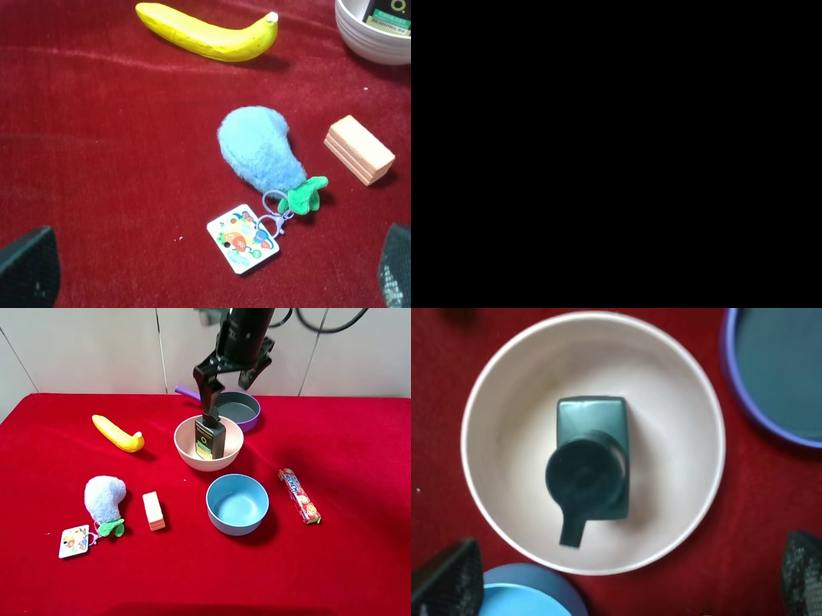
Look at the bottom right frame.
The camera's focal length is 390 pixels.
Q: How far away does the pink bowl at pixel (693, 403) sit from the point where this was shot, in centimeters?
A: 24.1
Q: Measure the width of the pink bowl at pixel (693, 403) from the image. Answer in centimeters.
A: 15.0
